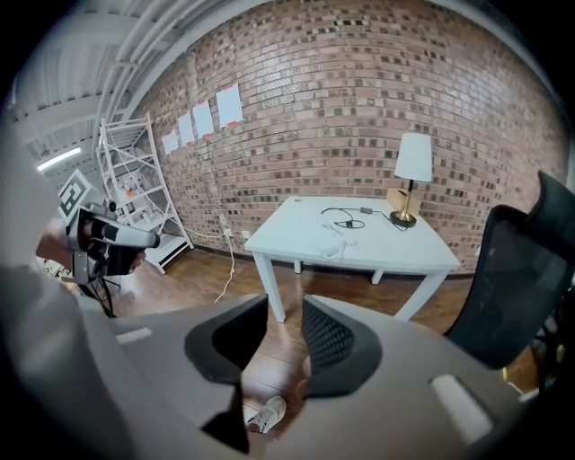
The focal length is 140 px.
dist pixel (180, 248) to pixel (226, 165)? (in cm) Digits only.
Answer:
153.1
Along the viewing direction, how far away is pixel (183, 315)? (in cm) Digits only.
Answer:
5.5
I need to know which is nearer the camera, pixel (224, 129) or pixel (180, 248).
Answer:
pixel (224, 129)
Let me know the depth of pixel (391, 238). (in cm) Digits only.
Answer:
43.4
Please estimate how far pixel (183, 315) lies from pixel (172, 298). (in cm) Digits only.
Answer:
175.3
Let me check the distance from pixel (391, 238) to pixel (165, 179). (in cm) Digits only.
Answer:
230.7
Depth of pixel (172, 298) from the viewer? (in cm) Digits only.
Answer:
112.1
